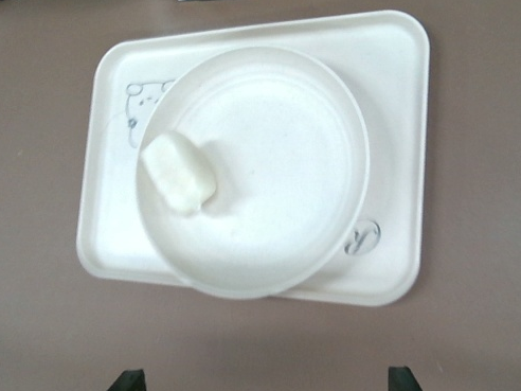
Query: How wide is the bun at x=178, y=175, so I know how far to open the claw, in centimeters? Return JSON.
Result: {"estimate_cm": 4.2}
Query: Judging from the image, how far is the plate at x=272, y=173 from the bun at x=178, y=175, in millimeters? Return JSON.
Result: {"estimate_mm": 73}
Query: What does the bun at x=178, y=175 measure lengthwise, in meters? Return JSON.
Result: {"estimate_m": 0.062}
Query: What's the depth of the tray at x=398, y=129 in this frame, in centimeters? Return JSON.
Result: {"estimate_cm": 30.0}
